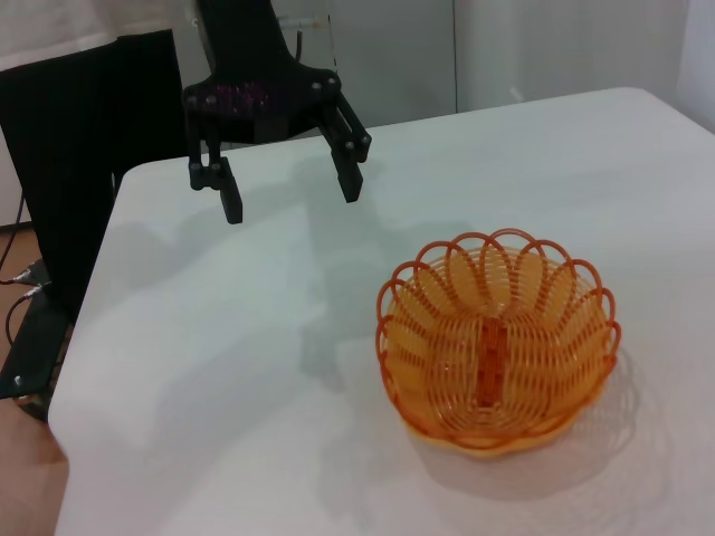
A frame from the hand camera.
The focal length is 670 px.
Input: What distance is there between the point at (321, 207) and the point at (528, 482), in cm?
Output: About 35.3 centimetres.
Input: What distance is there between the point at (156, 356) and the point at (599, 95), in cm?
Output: About 60.9 centimetres.
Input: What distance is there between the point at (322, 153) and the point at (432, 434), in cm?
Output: About 45.4 centimetres.
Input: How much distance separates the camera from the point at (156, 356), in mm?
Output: About 490 millimetres.
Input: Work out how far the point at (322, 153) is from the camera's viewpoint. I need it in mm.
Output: About 752 millimetres.
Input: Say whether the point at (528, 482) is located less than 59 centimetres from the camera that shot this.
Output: Yes.
